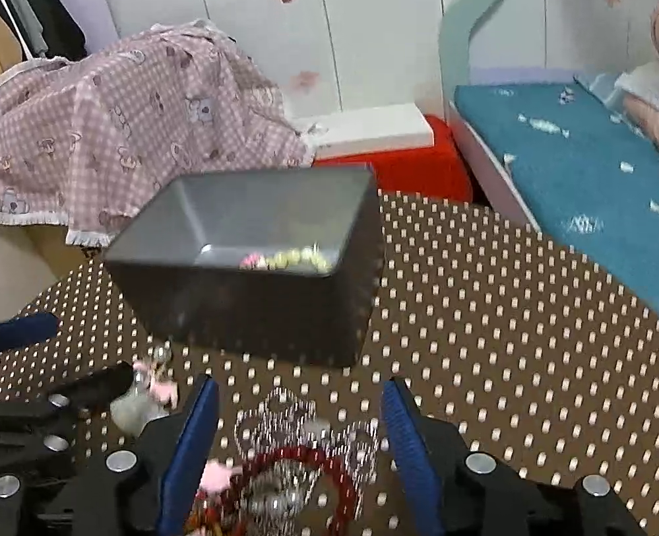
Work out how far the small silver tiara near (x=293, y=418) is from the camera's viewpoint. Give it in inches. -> 7.5 inches or so.
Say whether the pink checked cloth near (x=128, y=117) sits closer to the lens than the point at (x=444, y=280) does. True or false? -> false
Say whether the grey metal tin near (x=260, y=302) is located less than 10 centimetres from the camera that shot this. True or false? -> false
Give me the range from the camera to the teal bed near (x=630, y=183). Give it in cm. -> It's 76.5 centimetres away.
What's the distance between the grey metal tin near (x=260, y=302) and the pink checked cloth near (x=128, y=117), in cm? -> Somewhere around 74.0 centimetres.
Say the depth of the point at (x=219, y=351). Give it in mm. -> It's roughly 232 millimetres from the lens.
